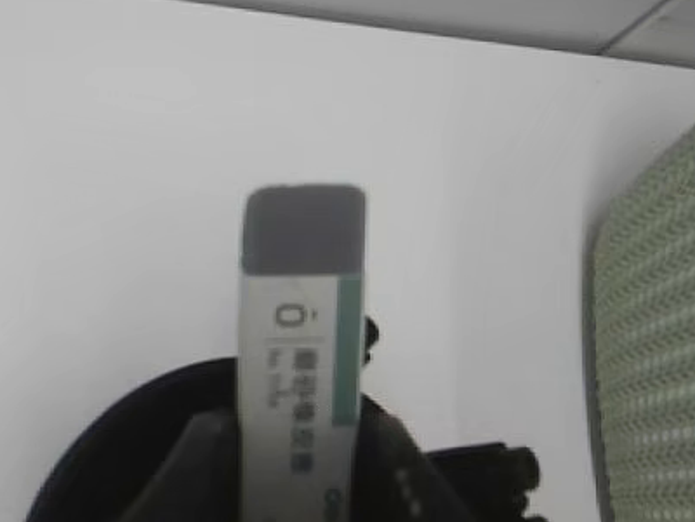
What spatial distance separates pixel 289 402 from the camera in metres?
0.106

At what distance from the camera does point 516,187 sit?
319mm

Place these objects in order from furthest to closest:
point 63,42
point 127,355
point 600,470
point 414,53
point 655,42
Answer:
point 655,42
point 414,53
point 600,470
point 63,42
point 127,355

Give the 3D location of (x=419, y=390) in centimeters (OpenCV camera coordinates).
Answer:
(2.3, 4.2, 28.2)

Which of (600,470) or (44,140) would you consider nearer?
(44,140)

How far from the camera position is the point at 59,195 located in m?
0.256

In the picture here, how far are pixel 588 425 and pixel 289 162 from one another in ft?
0.444

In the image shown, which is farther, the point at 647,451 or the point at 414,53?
the point at 414,53

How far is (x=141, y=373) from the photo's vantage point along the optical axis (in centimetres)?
25.0

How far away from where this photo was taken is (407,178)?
0.303 metres

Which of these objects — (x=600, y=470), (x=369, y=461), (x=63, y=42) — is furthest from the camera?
(x=600, y=470)

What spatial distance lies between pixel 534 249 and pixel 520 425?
64 mm

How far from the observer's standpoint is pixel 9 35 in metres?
0.265

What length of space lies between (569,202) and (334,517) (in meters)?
0.239

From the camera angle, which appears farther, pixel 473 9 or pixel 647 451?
pixel 473 9

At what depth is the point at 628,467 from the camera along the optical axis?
277 millimetres

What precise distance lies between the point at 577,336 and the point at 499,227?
0.153 ft

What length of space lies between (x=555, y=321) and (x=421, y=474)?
218 mm

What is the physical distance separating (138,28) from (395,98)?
9.4 centimetres

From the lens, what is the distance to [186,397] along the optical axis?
0.521ft

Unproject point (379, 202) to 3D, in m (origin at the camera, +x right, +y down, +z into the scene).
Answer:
(0.011, -0.020, 0.297)

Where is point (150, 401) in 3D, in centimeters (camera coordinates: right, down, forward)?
(-3.6, 2.6, 15.4)

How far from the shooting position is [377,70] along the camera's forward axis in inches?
12.28
